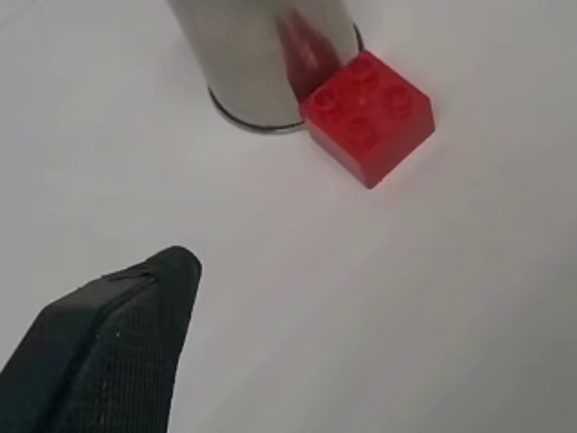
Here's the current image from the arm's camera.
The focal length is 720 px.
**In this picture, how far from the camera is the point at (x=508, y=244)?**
21.7 centimeters

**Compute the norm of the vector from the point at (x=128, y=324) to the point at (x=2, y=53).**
27.3 centimeters

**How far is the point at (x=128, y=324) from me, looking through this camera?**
8.0 centimeters

